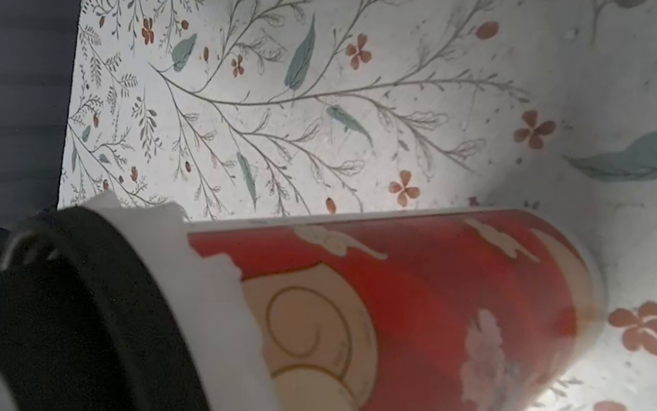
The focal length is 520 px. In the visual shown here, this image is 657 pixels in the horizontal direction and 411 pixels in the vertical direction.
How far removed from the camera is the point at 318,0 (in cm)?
26.4

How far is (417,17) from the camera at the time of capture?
232mm

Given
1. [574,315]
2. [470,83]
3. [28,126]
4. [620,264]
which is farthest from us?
[28,126]

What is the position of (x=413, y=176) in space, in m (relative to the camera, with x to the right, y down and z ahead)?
(0.033, -0.011, 0.239)

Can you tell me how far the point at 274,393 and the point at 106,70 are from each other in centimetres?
41.4

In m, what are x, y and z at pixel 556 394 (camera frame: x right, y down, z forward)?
(0.078, 0.064, 0.206)

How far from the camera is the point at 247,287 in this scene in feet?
0.257

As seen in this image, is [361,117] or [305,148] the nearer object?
[361,117]

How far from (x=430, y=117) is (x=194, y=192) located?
17.7 cm

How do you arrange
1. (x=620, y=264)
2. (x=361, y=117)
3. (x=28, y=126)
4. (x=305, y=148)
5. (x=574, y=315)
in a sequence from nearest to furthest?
(x=574, y=315) → (x=620, y=264) → (x=361, y=117) → (x=305, y=148) → (x=28, y=126)

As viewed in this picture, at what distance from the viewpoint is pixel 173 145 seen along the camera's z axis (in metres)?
0.358

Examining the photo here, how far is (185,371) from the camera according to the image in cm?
6.2

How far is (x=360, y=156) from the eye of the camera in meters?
0.256

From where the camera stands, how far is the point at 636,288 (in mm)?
190

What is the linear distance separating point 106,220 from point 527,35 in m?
0.177

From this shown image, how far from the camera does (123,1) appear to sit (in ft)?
1.273

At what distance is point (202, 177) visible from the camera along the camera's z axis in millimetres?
340

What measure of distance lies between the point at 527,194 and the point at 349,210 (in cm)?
8.1

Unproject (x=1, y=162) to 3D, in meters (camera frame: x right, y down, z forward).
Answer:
(-0.357, -0.046, 0.507)

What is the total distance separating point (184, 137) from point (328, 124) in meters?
0.130

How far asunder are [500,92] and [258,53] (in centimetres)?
13.6

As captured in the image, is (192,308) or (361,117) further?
(361,117)
